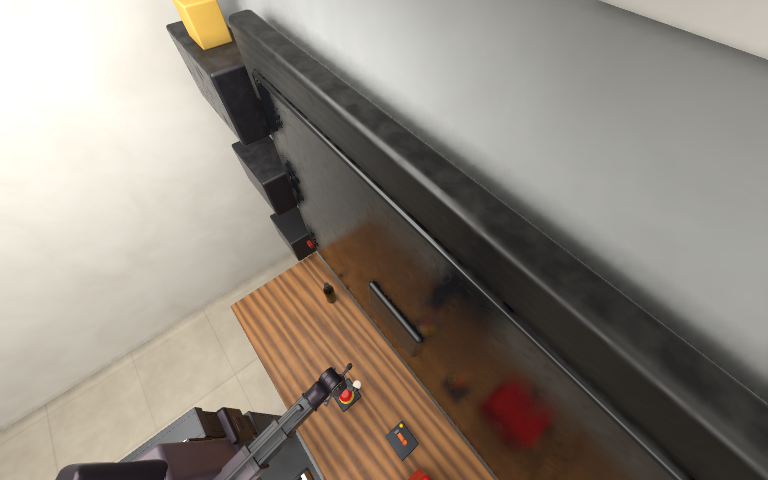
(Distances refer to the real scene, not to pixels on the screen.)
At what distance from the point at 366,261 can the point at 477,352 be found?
0.439m

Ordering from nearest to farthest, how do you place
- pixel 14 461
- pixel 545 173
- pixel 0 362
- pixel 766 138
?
pixel 766 138 < pixel 545 173 < pixel 0 362 < pixel 14 461

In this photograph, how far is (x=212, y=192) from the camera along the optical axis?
1953mm

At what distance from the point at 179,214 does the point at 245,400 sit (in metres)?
1.451

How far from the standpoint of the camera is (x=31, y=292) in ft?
5.416

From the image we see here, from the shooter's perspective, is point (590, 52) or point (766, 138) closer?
point (766, 138)

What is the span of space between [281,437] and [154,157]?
60.32 inches

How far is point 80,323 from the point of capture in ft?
6.487

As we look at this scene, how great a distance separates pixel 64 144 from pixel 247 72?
1065 millimetres

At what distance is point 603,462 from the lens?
46.9 centimetres

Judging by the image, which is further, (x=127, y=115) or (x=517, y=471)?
(x=127, y=115)

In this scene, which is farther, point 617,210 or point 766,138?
point 617,210

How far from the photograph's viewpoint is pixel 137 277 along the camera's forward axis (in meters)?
2.021

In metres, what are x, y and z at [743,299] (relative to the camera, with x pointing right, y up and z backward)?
(0.379, -0.063, -0.314)

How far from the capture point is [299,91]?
673 mm

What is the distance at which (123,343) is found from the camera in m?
2.341

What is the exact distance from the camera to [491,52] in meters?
0.386

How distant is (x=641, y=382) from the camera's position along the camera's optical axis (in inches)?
13.37

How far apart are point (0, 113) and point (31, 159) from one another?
20.5 cm

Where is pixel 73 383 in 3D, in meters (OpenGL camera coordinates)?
(-2.385, -1.102, -2.287)

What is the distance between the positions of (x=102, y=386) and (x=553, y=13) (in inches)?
133.20

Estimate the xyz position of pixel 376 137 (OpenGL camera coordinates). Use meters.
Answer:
(-0.013, 0.184, -0.534)

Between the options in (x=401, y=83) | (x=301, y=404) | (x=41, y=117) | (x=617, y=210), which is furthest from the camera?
(x=41, y=117)
